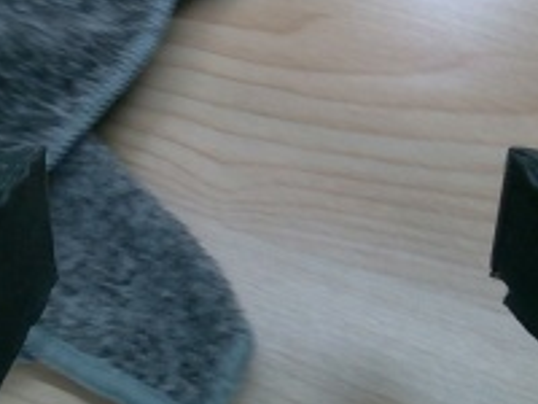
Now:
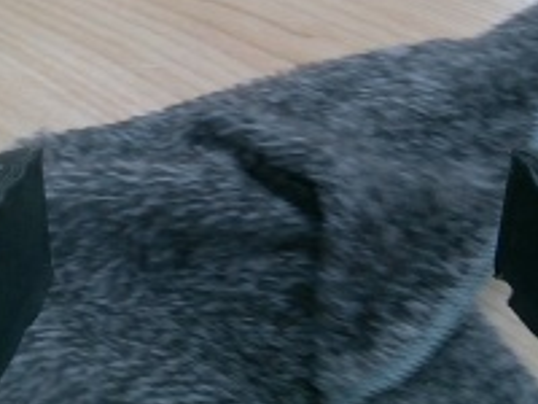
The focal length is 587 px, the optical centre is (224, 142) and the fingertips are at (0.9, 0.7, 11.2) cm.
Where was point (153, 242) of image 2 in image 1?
out of view
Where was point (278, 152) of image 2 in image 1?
out of view
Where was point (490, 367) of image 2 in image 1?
[105, 196]
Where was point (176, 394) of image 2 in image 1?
out of view
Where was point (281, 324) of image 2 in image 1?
out of view
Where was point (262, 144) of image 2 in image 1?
out of view
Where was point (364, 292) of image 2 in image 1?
out of view
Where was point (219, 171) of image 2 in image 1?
out of view
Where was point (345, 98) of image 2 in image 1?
out of view
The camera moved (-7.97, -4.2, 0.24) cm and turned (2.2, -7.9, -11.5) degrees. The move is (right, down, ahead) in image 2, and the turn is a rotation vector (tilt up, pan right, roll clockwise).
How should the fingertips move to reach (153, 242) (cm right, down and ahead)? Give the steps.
Same point in image 1: out of view, so can't triangulate
Depth ≈ 15.4 cm
Right of the camera = (x - centre x) · depth / focal length = (153 - 224) · 15.4 / 587 = -1.9 cm
Down from the camera = (y - centre y) · depth / focal length = (242 - 142) · 15.4 / 587 = 2.6 cm
From the fingertips = (right, down, depth) - fingertips = (-1.9, 2.6, 15.4) - (0.9, 0.7, 11.2) = (-2.8, 1.9, 4.2) cm
Between the fingers? no
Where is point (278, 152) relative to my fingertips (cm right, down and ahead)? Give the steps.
Same point in image 1: out of view, so can't triangulate
Depth ≈ 15.4 cm
Right of the camera = (x - centre x) · depth / focal length = (278 - 224) · 15.4 / 587 = 1.4 cm
Down from the camera = (y - centre y) · depth / focal length = (152 - 142) · 15.4 / 587 = 0.3 cm
From the fingertips = (right, down, depth) - fingertips = (1.4, 0.3, 15.4) - (0.9, 0.7, 11.2) = (0.5, -0.4, 4.2) cm
Between the fingers? no
